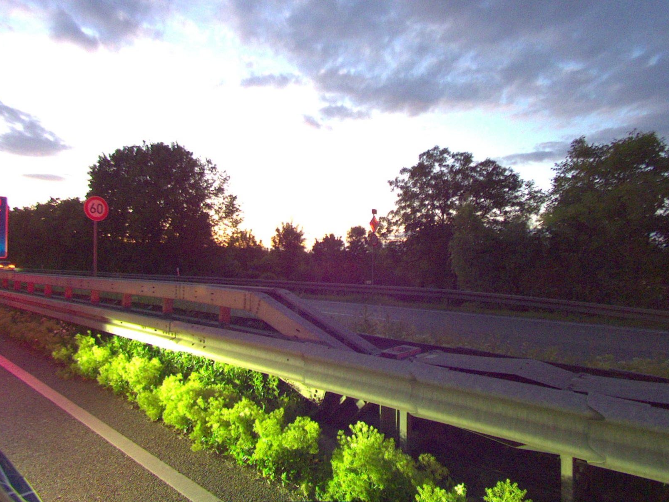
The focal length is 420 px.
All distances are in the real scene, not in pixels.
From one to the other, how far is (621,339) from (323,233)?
70165 mm

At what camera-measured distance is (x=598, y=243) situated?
16205mm

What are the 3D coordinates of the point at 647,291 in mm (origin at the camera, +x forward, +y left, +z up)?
(14569, -10721, -1339)

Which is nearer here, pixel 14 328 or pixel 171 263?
pixel 14 328

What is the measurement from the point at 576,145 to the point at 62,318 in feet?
59.7

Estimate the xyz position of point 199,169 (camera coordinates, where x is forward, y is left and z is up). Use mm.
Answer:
(35496, 11635, 6818)

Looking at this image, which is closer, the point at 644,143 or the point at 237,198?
the point at 644,143

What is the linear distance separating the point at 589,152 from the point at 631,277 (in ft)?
14.9

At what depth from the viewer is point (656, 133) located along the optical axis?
1291 cm

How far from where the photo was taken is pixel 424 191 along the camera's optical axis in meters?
33.8

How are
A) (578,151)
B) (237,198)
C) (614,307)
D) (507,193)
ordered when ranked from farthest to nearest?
(237,198)
(507,193)
(578,151)
(614,307)

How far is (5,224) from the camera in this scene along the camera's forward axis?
22207mm

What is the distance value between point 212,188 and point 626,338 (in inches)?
1187

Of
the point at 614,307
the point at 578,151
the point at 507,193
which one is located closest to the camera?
the point at 614,307

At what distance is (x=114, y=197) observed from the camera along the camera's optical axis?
1452 inches

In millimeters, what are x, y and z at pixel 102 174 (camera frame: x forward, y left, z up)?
(37081, 20970, 6688)

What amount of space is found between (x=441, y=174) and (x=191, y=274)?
21.9 metres

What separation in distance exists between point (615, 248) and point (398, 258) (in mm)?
20719

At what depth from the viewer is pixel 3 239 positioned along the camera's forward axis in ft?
72.7

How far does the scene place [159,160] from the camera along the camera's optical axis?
111 ft

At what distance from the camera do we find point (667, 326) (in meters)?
11.3

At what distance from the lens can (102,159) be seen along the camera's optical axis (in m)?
37.2
